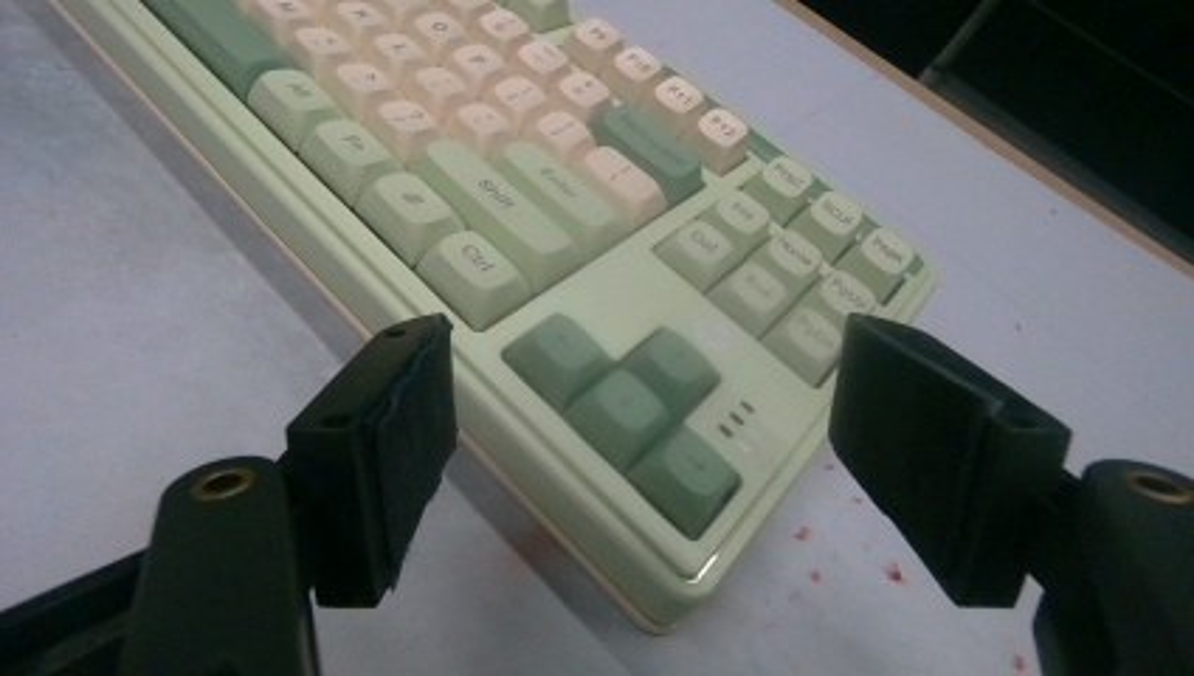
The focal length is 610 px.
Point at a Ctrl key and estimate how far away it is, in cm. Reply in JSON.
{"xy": [474, 277], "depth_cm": 13.9}
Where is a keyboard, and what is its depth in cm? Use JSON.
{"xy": [508, 178], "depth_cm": 16.7}
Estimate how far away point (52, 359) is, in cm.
12.7
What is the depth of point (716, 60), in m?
0.323
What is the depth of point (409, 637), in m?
0.117
